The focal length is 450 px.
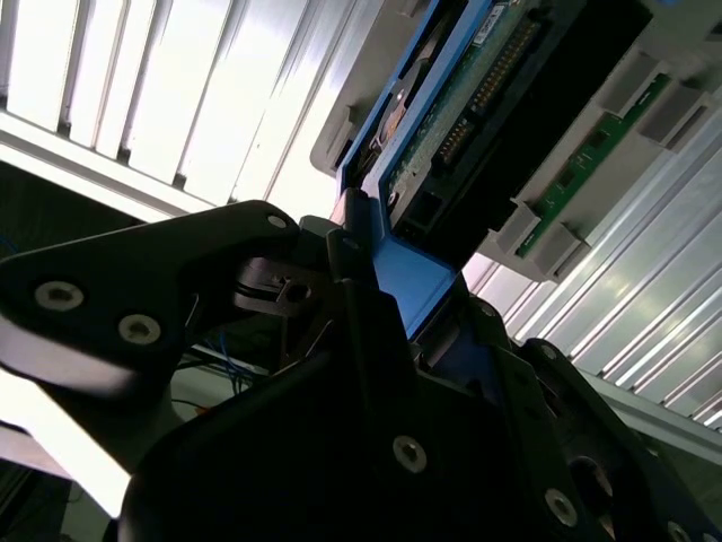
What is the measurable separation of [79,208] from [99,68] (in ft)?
3.661

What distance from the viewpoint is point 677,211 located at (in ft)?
1.073

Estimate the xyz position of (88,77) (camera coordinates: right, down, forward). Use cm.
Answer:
(-17.3, -12.2, 28.1)

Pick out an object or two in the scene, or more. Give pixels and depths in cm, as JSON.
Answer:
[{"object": "disk", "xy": [452, 123], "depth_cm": 12.2}]

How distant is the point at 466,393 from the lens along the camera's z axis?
92 mm

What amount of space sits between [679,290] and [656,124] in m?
0.155

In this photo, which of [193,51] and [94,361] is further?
[193,51]

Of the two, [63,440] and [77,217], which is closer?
[63,440]

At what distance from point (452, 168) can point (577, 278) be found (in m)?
0.280

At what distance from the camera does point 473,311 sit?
0.121 metres

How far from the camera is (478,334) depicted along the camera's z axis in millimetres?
111

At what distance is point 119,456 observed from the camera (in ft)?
0.202

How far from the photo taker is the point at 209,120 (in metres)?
0.295

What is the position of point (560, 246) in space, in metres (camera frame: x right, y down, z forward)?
(0.142, -0.016, 0.316)

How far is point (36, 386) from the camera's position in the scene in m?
0.064

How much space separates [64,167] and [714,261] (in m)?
0.493

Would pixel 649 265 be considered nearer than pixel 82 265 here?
No

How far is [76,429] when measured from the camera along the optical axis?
0.207 feet
